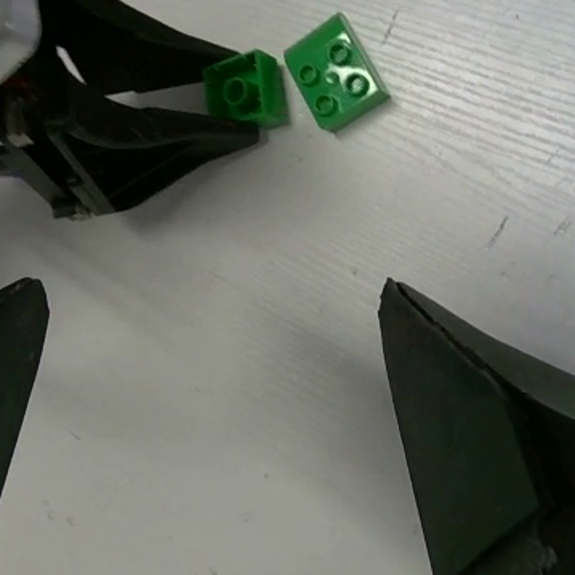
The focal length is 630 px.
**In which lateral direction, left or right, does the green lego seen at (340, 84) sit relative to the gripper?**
right

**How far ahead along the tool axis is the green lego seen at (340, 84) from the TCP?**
14.2 cm

